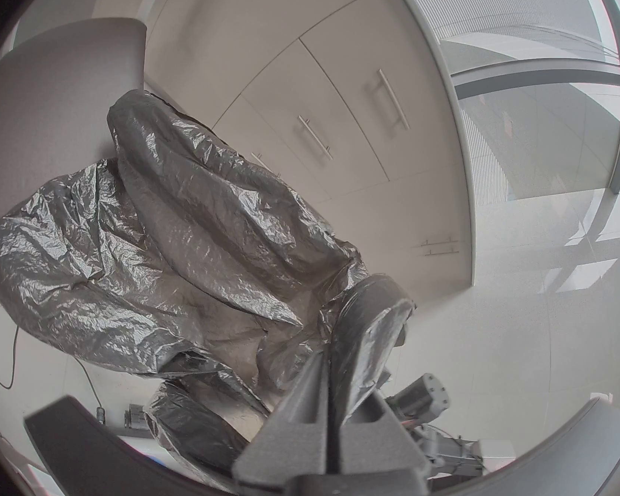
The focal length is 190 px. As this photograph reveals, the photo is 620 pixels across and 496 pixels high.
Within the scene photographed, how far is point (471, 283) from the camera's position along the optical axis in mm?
810

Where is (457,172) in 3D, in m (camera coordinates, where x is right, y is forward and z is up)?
(0.396, 0.411, 0.207)

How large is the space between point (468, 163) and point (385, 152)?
227mm

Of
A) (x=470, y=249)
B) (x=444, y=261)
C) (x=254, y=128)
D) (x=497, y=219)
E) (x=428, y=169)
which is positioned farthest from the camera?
(x=497, y=219)

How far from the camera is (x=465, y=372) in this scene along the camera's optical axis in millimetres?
630

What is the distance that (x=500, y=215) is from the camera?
0.856 m

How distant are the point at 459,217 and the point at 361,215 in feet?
1.156

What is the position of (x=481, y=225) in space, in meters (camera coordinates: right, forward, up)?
(1.062, 0.920, 0.146)

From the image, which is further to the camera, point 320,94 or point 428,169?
point 428,169

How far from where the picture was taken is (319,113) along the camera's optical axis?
0.425 meters

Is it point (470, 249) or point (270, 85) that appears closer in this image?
point (270, 85)

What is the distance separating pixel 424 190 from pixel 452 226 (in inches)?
7.93

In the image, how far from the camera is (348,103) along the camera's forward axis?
378 millimetres

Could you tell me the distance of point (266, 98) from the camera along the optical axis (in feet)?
1.394

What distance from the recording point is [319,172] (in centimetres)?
59.7

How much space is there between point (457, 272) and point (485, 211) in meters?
0.535

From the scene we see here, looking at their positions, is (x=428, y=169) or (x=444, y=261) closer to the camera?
(x=428, y=169)

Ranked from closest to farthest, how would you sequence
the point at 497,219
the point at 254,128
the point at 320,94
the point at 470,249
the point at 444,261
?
the point at 320,94 → the point at 254,128 → the point at 470,249 → the point at 444,261 → the point at 497,219

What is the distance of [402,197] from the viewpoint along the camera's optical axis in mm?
562

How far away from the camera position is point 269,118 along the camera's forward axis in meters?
0.474

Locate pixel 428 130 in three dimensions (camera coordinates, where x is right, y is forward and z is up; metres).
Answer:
(0.273, 0.358, 0.281)

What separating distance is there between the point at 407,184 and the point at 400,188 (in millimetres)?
30

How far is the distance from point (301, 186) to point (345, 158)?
20.8 centimetres
